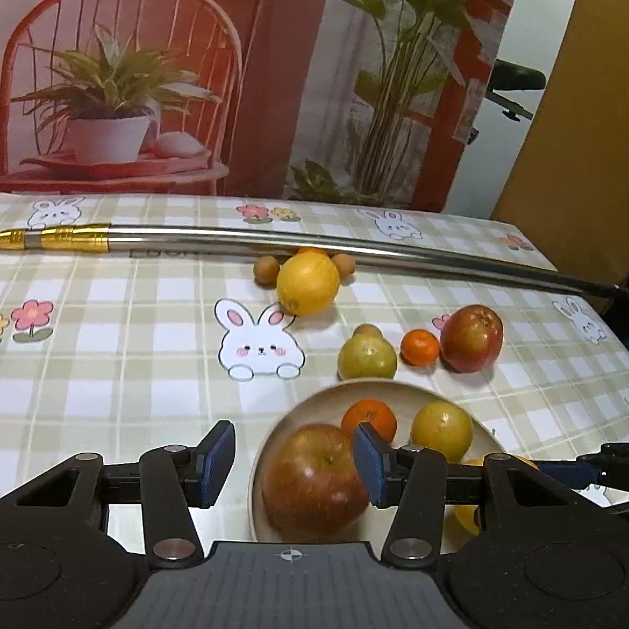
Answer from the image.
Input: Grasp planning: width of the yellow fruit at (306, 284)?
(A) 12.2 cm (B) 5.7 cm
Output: (B)
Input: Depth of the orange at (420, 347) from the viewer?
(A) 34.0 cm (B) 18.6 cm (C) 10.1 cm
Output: (A)
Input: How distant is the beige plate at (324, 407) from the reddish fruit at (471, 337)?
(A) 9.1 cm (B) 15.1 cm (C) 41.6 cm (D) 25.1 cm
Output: (B)
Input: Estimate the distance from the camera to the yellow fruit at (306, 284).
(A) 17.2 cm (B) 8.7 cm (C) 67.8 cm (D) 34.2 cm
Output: (D)
